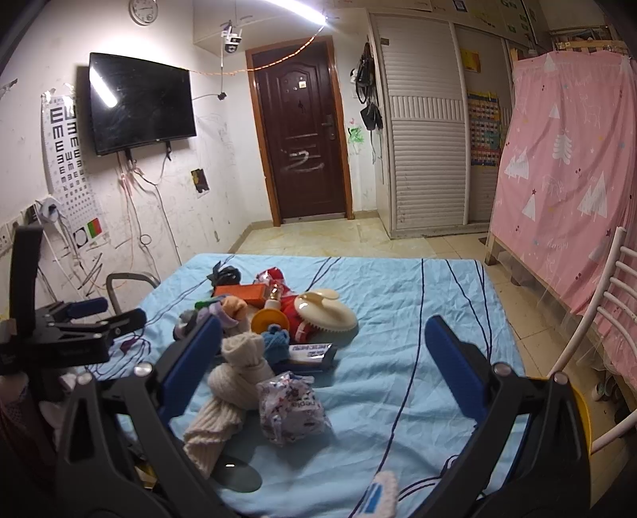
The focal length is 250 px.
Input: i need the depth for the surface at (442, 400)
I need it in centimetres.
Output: ~17.3 cm
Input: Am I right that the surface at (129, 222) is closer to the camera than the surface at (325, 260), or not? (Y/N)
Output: N
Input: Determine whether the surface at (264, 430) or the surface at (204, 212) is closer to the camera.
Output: the surface at (264, 430)
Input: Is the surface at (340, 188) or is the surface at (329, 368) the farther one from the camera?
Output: the surface at (340, 188)
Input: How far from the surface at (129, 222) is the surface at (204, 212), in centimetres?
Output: ~81.2 cm
